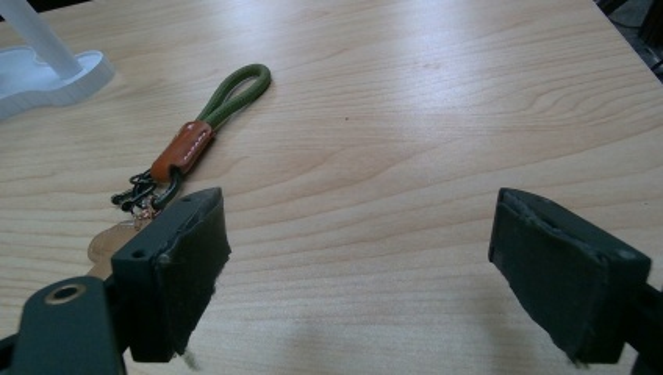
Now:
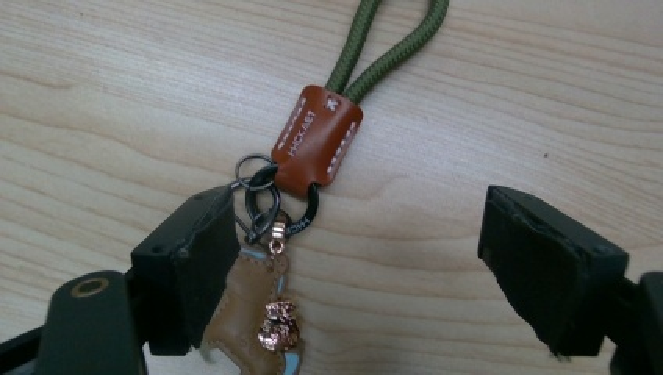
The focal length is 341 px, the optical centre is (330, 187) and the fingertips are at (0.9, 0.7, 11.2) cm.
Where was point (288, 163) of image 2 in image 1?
[158, 162]
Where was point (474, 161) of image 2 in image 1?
[294, 136]
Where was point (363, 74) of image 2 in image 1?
[218, 110]
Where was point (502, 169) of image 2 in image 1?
[316, 134]
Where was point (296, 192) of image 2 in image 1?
[162, 178]
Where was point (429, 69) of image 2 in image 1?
[264, 106]
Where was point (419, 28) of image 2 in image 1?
[252, 86]
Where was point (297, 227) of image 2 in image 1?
[161, 199]
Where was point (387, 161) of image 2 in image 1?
[234, 153]
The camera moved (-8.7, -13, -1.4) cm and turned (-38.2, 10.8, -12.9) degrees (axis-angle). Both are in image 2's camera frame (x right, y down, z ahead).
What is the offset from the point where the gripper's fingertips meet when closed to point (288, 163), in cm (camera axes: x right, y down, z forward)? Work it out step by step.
In image 1: (158, 162)
Lens distortion: small
With the camera's turn undone = (158, 162) rotated by (38.2, -10.8, 12.9) degrees = (11, -241)
Shift in y = -241 - 163 = -404 px
Pixels from centre = -241 - 187 = -428 px
Depth = (focal length * move down - pixels from centre * move ahead) / shift = (341 * (-13) - (-428) * (-1.4)) / (-404) = (-4433 - 599.2) / (-404) = -5032.2 / (-404) = 12.5 cm
Right of the camera = (x - centre x) * depth / focal length = (288 - 330) * 12.5 / 341 = -1.5 cm
Down from the camera = (y - centre y) * depth / focal length = (163 - 187) * 12.5 / 341 = -0.9 cm
Offset = (right, down, depth) - fingertips = (-1.5, -0.9, 12.5) - (0.9, 0.7, 11.2) = (-2.4, -1.6, 1.3) cm
Would closing now pinch that exact spot? no
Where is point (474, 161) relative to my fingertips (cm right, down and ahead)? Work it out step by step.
In image 1: (294, 136)
Lens distortion: small
With the camera's turn undone = (294, 136) rotated by (38.2, -10.8, 12.9) degrees = (246, -207)
Shift in y = -207 - 161 = -368 px
Pixels from centre = -207 - 187 = -394 px
Depth = (focal length * move down - pixels from centre * move ahead) / shift = (341 * (-13) - (-394) * (-1.4)) / (-368) = (-4433 - 551.6) / (-368) = -4984.6 / (-368) = 13.5 cm
Right of the camera = (x - centre x) * depth / focal length = (474 - 330) * 13.5 / 341 = 5.7 cm
Down from the camera = (y - centre y) * depth / focal length = (161 - 187) * 13.5 / 341 = -1.0 cm
Offset = (right, down, depth) - fingertips = (5.7, -1.0, 13.5) - (0.9, 0.7, 11.2) = (4.8, -1.7, 2.3) cm
Would closing now pinch that exact spot? no
